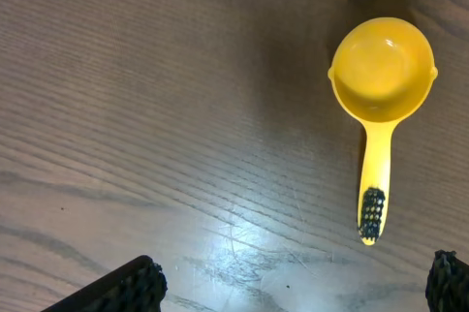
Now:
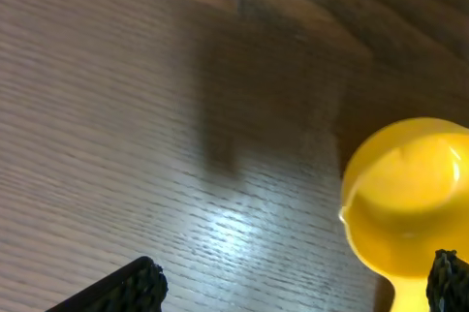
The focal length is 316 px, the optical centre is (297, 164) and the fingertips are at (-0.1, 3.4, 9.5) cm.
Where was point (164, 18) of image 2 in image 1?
out of view
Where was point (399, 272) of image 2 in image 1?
[368, 119]
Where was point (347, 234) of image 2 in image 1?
[333, 87]
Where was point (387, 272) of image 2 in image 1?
[361, 118]
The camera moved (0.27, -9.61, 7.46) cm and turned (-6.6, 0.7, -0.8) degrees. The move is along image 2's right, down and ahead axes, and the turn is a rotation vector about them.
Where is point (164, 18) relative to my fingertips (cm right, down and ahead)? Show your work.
In image 1: out of view, so can't triangulate
Depth ~ 12.7 cm
Right of the camera = (x - centre x) * depth / focal length = (164 - 297) * 12.7 / 316 = -5.3 cm
Down from the camera = (y - centre y) * depth / focal length = (18 - 164) * 12.7 / 316 = -5.9 cm
From the fingertips = (right, down, depth) - fingertips = (-5.3, -5.9, 12.7) - (-0.1, 3.4, 9.5) = (-5.2, -9.3, 3.2) cm
Is that point where the fingertips would close? no
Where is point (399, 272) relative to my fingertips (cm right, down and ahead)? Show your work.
In image 1: (368, 119)
Lens distortion: small
With the camera's turn undone = (368, 119) rotated by (6.6, -0.7, 0.8) degrees = (366, 82)
Disparity in y = 82 - 272 = -190 px
Pixels from centre = 82 - 164 = -82 px
Depth = (focal length * move down - pixels from centre * move ahead) / disparity = (316 * (-9.61) - (-82) * 7.46) / (-190) = (-3036.76 - (-611.72)) / (-190) = -2425.04 / (-190) = 12.8 cm
Right of the camera = (x - centre x) * depth / focal length = (399 - 297) * 12.8 / 316 = 4.1 cm
Down from the camera = (y - centre y) * depth / focal length = (272 - 164) * 12.8 / 316 = 4.4 cm
From the fingertips = (right, down, depth) - fingertips = (4.1, 4.4, 12.8) - (-0.1, 3.4, 9.5) = (4.2, 1.0, 3.3) cm
Is that point where the fingertips would close? no
